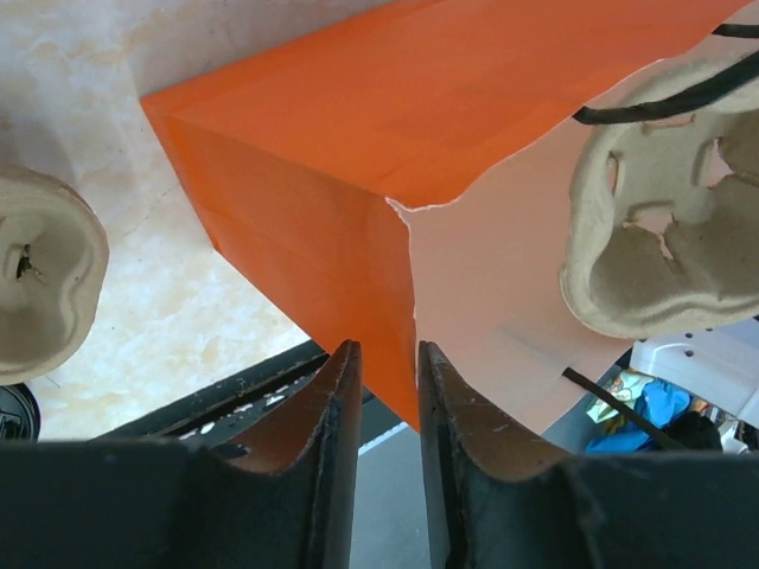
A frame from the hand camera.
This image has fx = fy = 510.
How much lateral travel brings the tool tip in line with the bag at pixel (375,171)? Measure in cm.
0.4 cm left
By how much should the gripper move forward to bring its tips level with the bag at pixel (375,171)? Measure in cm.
2.7 cm
